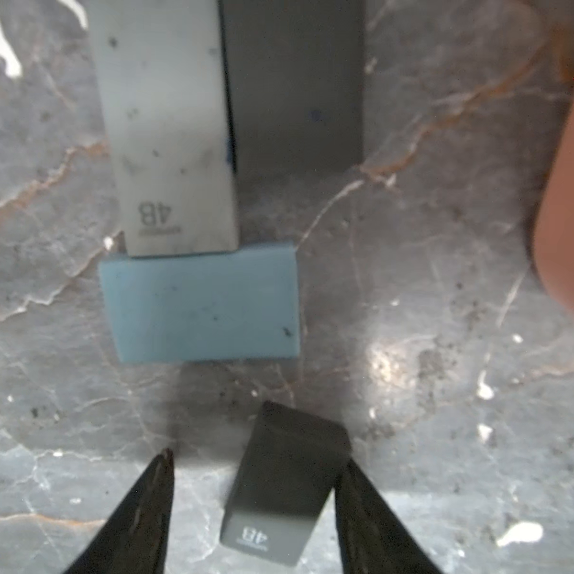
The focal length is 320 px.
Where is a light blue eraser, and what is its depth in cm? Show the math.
Pixel: (192, 307)
Endpoints: (106, 310), (297, 299)
Span in the image = √((297 − 106)² + (310 − 299)²) = 191 px
Real span ≈ 4.6 cm
Distance = focal length × real span / span in the image = 320 × 4.6 / 191 = 7.7 cm
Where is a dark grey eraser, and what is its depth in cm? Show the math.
Pixel: (297, 453)
Endpoints: (238, 468), (325, 501)
Span in the image = √((325 − 238)² + (501 − 468)²) = 93 px
Real span ≈ 2.6 cm
Distance = focal length × real span / span in the image = 320 × 2.6 / 93 = 8.9 cm
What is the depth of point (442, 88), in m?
0.067
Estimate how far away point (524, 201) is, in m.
0.072
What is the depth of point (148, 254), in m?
0.073
